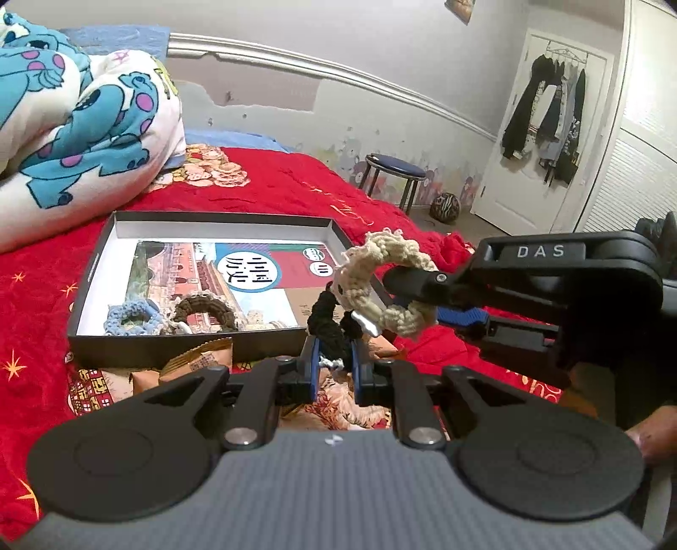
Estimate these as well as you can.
**Straight-line distance, the spot at pixel <516, 342> to the spot at pixel <482, 58>? Give it in centimetres. Use a full sentence.**
The direct distance between the spot at pixel <516, 342> and the spot at pixel <482, 58> works out to 255.5 cm.

**Give me the range from the camera to the spot at pixel <392, 200>. Give it in centimetres. Use a full sentence.**
The estimated depth of the spot at pixel <392, 200> from the camera is 202.1 cm.

**Let me check the distance from the spot at pixel <392, 200> to the spot at pixel <535, 79>. Give it in centimetres. Use a full sentence.**
The spot at pixel <392, 200> and the spot at pixel <535, 79> are 188.8 cm apart.

**In terms of distance from the camera, does the spot at pixel <547, 255> exceed the spot at pixel <516, 342>? (yes/no)**
no

**Range to the spot at pixel <535, 79>? Give it in centimetres. Use a full sentence.**
The depth of the spot at pixel <535, 79> is 201.4 cm.

**please estimate depth for the spot at pixel <482, 58>
Give it in centimetres. Use a full sentence.**
The distance between the lens and the spot at pixel <482, 58> is 181.5 cm.

